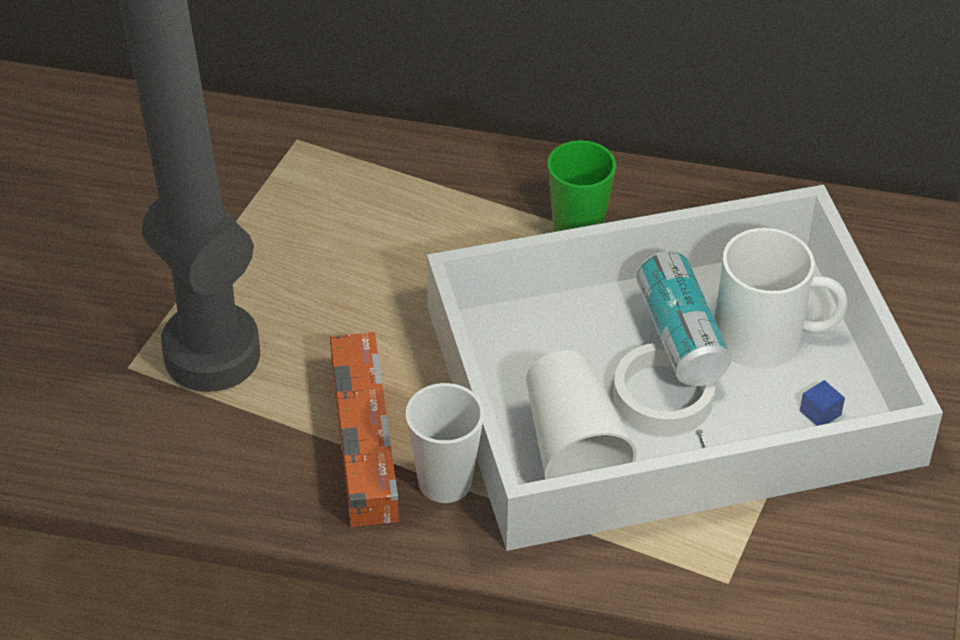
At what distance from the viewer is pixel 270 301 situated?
2.09 meters

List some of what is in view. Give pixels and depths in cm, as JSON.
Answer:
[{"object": "can", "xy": [683, 319], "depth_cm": 197.4}]

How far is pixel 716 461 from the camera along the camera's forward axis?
6.147 feet

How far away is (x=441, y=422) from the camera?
1921 millimetres

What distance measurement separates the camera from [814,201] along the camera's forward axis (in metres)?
2.10

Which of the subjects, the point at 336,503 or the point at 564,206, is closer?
the point at 336,503

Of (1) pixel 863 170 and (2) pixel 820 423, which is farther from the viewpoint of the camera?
(1) pixel 863 170

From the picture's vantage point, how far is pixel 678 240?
2.09 meters

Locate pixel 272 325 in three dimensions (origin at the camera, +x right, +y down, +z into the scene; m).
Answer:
(-0.201, 0.005, 2.070)

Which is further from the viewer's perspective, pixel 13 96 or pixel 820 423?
pixel 13 96

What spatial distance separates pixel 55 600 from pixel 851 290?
1.24m

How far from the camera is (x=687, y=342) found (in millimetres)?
1958

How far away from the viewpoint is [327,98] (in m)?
2.61

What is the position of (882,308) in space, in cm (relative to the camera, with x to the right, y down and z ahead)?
(37.4, -1.1, 199.1)

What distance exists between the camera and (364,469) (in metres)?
1.90

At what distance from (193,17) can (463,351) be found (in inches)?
31.16

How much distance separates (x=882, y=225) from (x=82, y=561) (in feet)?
4.00

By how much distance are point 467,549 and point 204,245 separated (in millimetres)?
354
